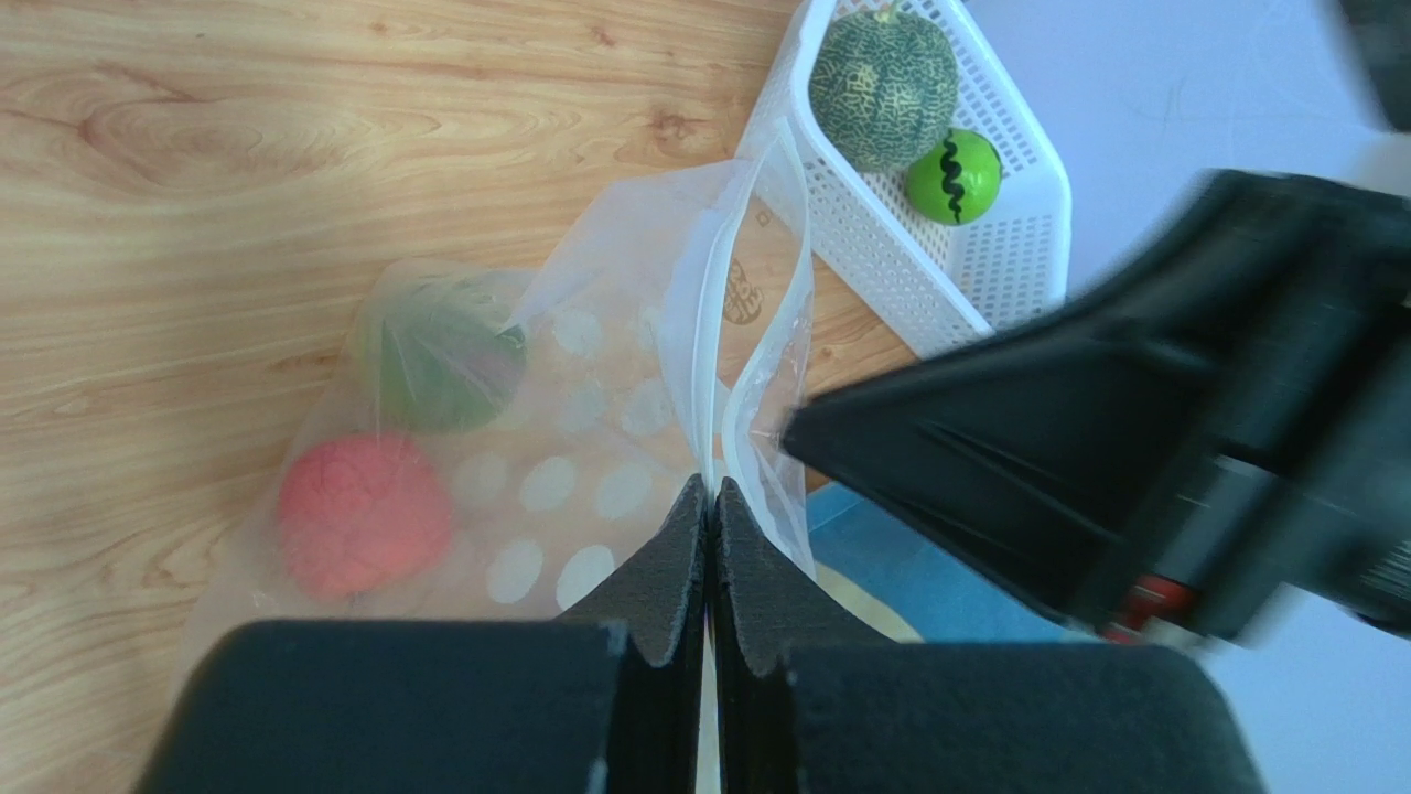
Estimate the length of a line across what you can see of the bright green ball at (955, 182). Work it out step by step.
True size ≈ 8.2 cm
Endpoints: (921, 213), (994, 148)
Size in pixels = sqrt((994 - 921)^2 + (213 - 148)^2) = 98 px
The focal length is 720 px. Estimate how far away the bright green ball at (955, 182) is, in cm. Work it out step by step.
Distance = focal length * true size / size in pixels = 720 * 8.2 / 98 = 60.2 cm
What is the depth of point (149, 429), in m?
0.284
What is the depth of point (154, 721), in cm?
27.2
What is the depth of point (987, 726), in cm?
3.1
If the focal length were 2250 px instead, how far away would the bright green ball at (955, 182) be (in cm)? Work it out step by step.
Distance = focal length * true size / size in pixels = 2250 * 8.2 / 98 = 188.3 cm
